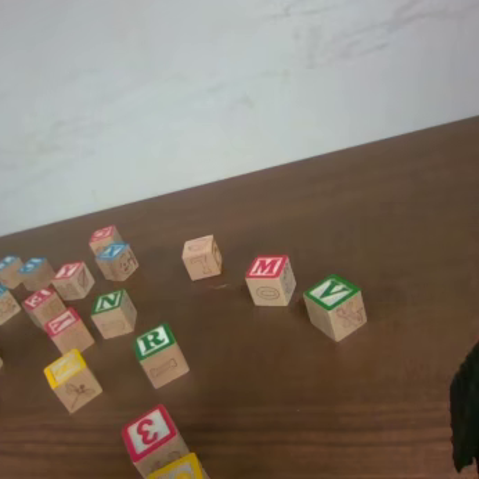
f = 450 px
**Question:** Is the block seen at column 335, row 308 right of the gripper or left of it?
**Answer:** right

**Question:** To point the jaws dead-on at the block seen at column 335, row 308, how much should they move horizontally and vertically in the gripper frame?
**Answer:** 3.7 inches right, 4.2 inches down

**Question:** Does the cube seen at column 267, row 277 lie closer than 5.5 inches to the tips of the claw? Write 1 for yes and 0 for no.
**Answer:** 0

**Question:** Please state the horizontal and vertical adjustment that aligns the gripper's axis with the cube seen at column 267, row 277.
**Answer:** 2.1 inches right, 4.6 inches down

